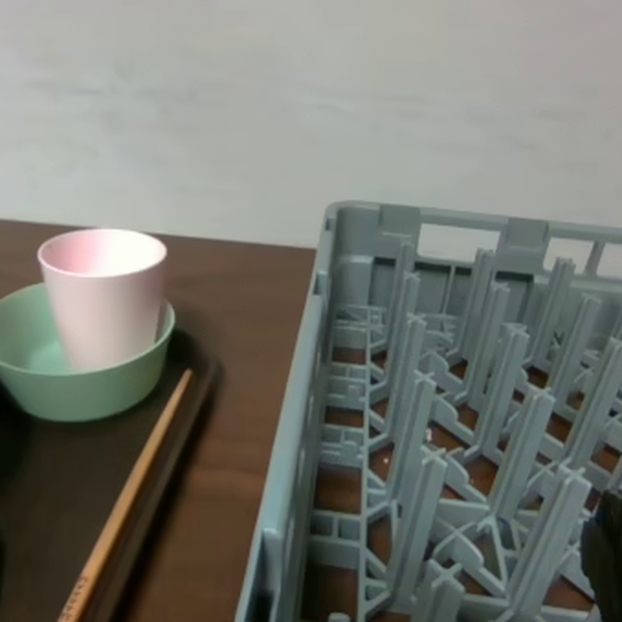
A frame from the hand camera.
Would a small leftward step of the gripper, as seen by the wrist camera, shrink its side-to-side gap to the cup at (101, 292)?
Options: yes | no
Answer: yes
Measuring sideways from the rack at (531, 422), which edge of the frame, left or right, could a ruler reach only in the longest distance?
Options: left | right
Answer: left
